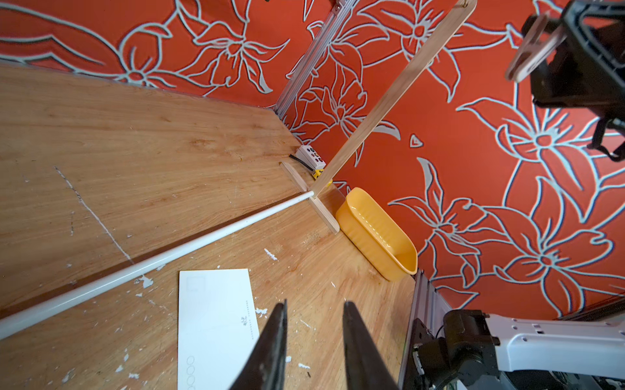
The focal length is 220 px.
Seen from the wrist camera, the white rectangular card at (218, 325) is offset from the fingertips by 119 mm to the left.
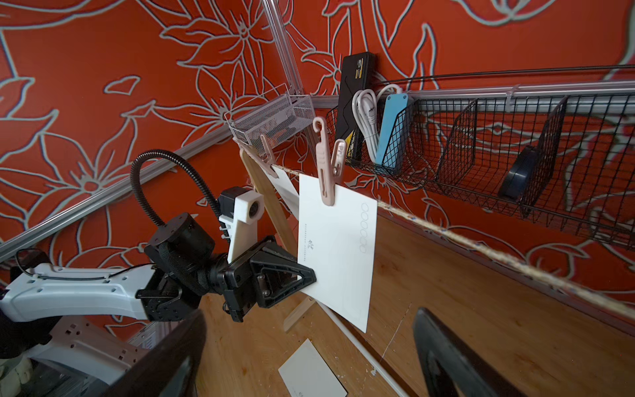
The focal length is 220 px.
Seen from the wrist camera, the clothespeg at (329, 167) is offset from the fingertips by 15 mm to the right.
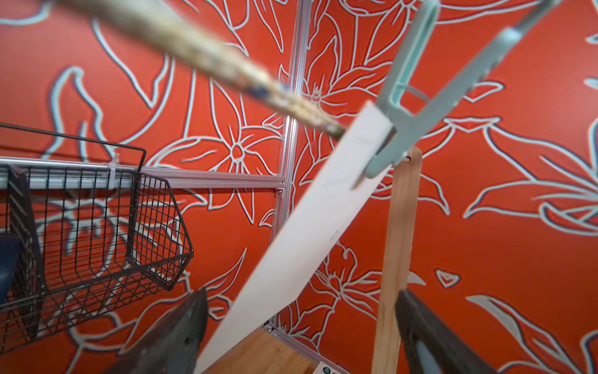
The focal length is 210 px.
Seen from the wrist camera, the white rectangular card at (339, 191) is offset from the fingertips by 15 mm to the right.
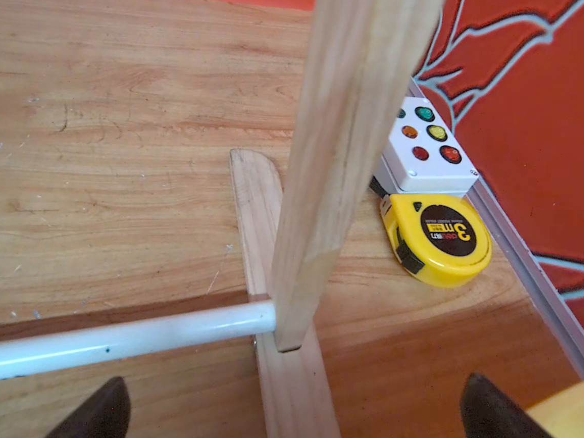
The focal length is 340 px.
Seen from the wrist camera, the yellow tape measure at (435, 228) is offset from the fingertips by 82 mm to the right.
